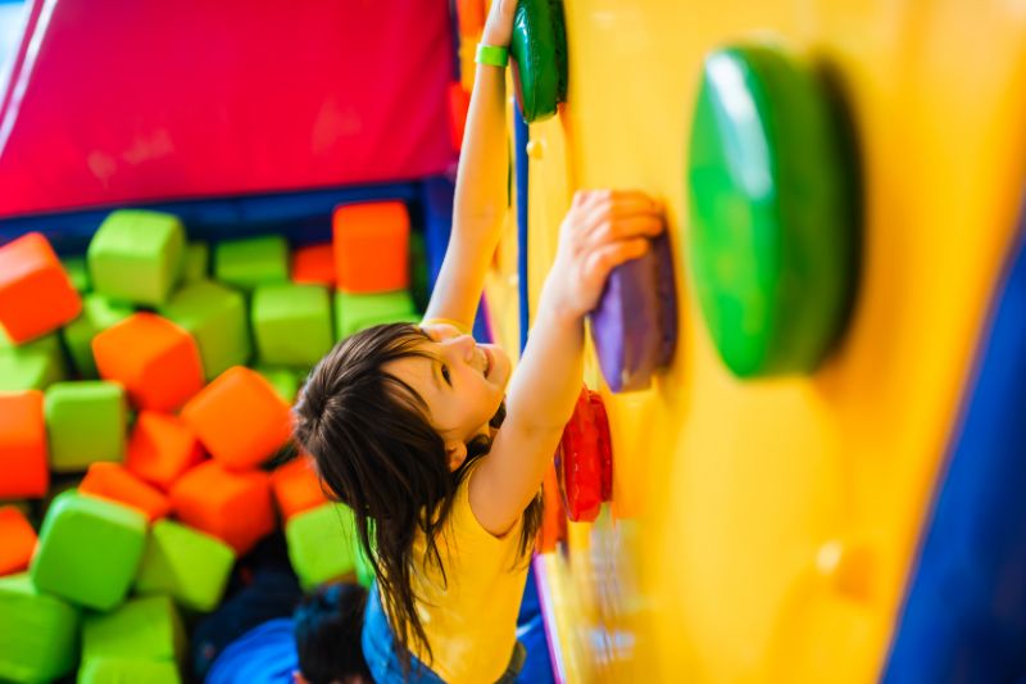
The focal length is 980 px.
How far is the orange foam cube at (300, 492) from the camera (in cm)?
165.0
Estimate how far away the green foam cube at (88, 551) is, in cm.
144.4
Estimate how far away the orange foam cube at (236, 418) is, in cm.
166.8
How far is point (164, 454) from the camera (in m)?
1.689
